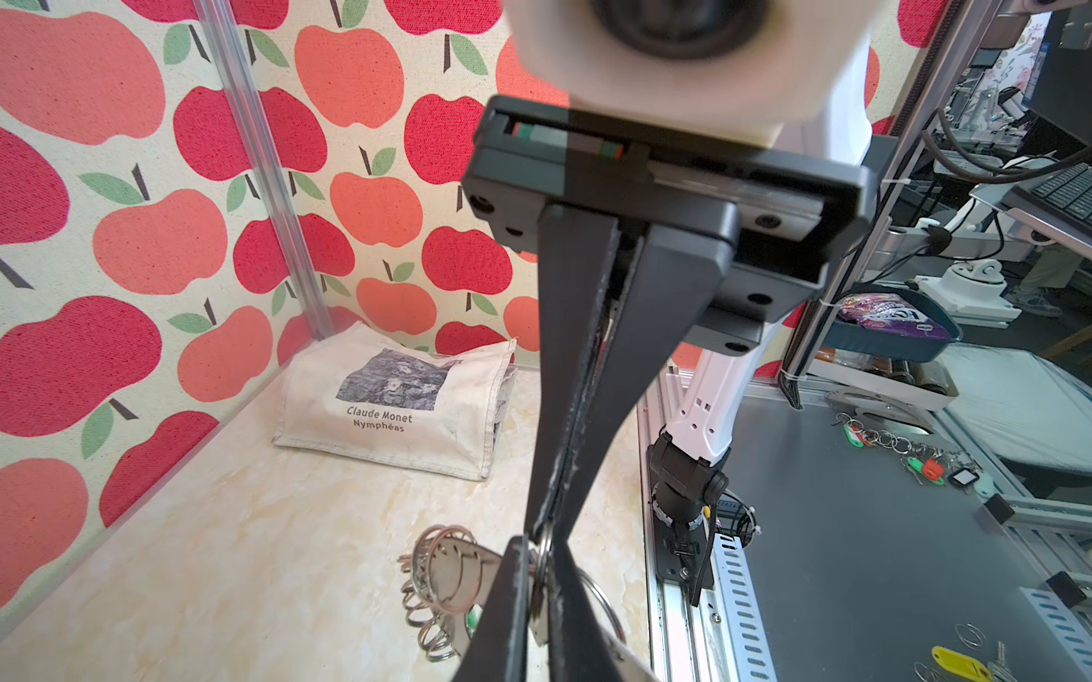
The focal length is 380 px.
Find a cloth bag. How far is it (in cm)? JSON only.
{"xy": [384, 403], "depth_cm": 60.1}
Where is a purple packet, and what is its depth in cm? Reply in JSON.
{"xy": [885, 314], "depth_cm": 70.6}
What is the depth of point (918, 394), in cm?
71.8
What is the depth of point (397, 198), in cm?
71.6
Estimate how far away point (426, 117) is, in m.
0.632
